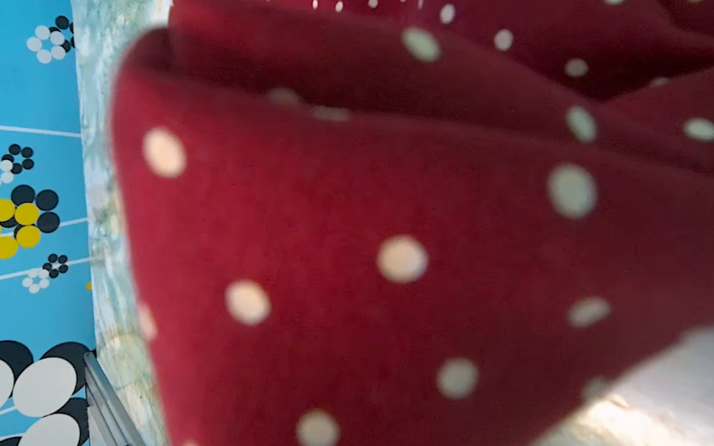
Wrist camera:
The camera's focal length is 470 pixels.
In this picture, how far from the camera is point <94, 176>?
50.8cm
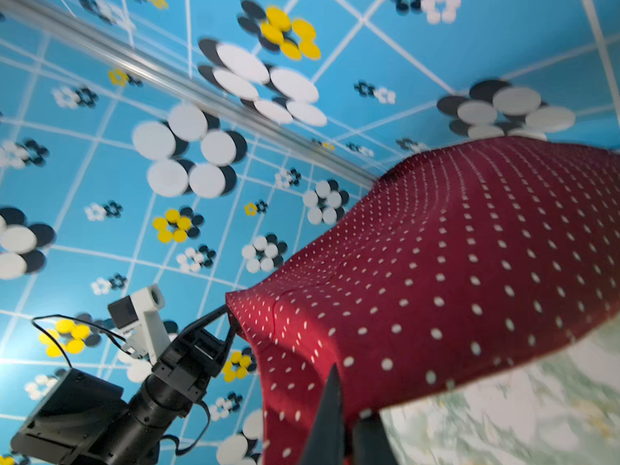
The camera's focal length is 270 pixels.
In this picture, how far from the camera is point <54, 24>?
56.0cm
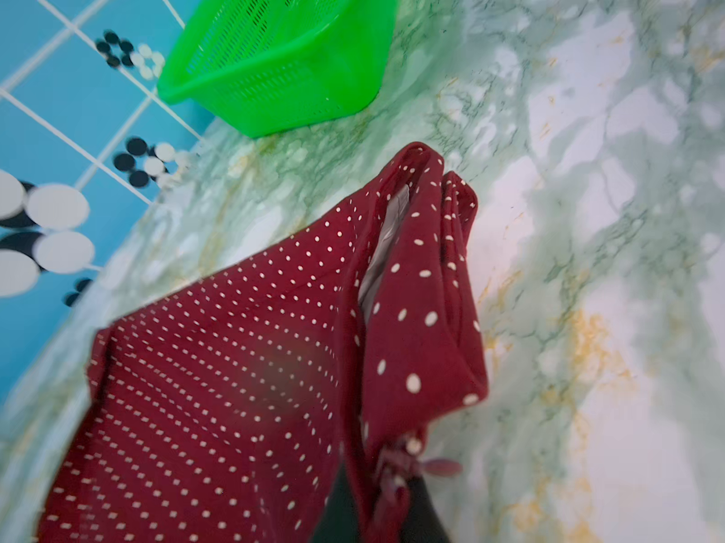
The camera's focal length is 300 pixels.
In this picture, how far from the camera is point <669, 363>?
14.2cm
